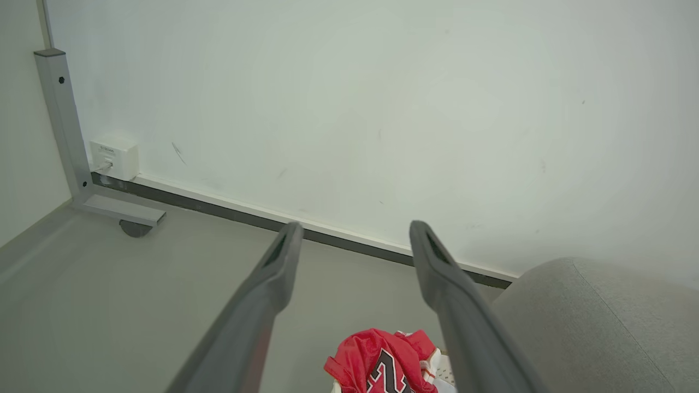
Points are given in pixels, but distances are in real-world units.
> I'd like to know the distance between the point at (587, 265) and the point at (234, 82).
~84.4 cm
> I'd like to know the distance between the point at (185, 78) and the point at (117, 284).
~46.5 cm
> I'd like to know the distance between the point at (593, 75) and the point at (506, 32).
~22.6 cm
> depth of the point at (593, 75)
Close to 55.0 cm.
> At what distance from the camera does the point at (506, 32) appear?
Around 51.7 cm.
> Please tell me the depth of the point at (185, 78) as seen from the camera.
Around 57.6 cm.
